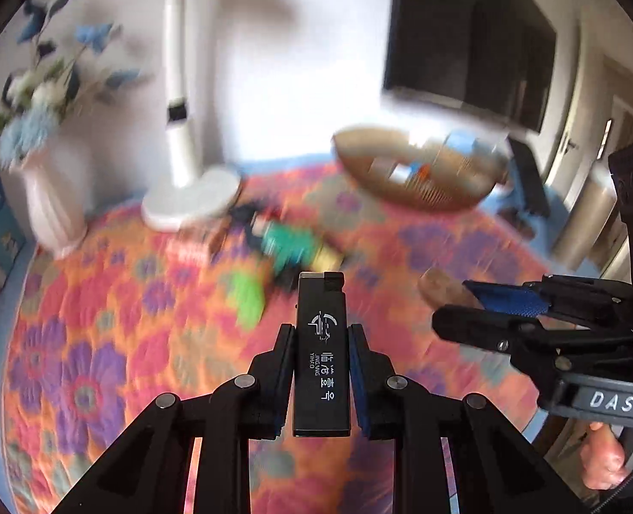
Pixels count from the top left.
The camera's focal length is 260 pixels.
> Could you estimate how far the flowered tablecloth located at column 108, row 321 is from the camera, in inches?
Roughly 7.6 inches
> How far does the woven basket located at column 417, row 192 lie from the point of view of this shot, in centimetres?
Roughly 28.6 centimetres
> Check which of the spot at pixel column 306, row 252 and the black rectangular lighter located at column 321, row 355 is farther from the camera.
The spot at pixel column 306, row 252
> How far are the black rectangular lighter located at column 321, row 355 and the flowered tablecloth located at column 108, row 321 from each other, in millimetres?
Roughly 225 millimetres
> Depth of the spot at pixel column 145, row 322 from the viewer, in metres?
Roughly 0.201 metres
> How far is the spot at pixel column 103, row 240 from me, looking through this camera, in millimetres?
Roughly 275 millimetres
